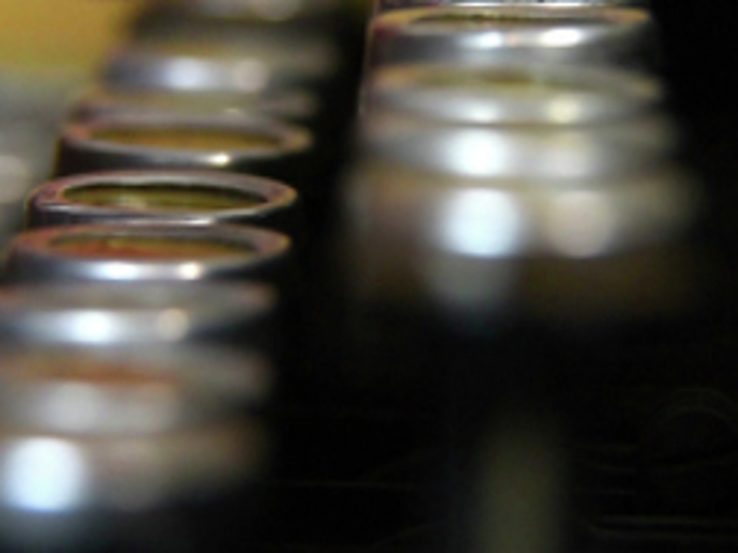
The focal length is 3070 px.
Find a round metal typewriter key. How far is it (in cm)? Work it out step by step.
Location: (524, 248)
Opposite edges: (342, 239), (704, 266)
Span in the image = sqrt((704 - 342)^2 + (266 - 239)^2) = 363 px
Real span: about 1.5 cm
Distance from the camera = focal length * real span / span in the image = 3070 * 1.5 / 363 = 12.7 cm
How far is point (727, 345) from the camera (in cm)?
18.0
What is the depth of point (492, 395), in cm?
13.0
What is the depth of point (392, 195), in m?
0.130
